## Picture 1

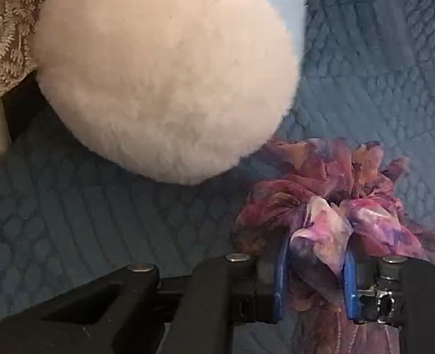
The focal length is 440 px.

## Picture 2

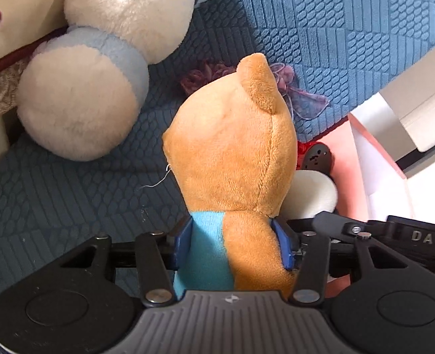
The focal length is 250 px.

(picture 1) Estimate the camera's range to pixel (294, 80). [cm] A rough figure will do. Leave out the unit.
17
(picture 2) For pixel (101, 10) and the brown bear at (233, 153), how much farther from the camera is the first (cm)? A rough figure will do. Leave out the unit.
2
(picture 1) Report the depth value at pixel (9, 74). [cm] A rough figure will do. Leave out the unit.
17
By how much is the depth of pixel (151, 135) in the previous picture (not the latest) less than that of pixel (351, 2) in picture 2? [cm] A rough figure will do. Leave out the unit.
6
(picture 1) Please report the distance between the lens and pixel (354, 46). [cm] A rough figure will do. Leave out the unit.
32
